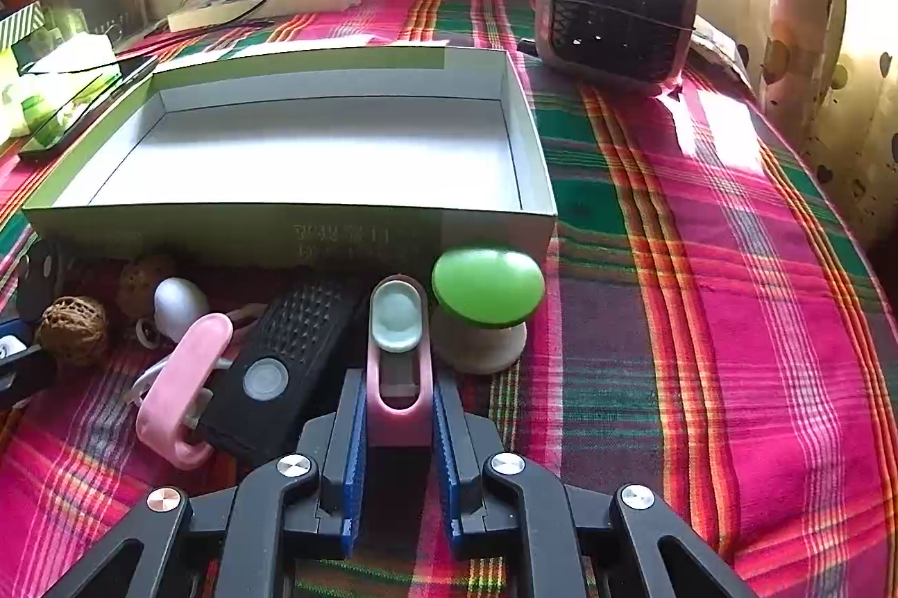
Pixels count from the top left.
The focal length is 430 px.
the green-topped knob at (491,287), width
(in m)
Somewhere near 0.033 m.

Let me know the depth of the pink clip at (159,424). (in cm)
About 10.3 cm.

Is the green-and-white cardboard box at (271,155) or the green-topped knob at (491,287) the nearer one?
Closer: the green-topped knob

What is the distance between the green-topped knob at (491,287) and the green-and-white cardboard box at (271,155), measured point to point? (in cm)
Just about 15.1 cm.

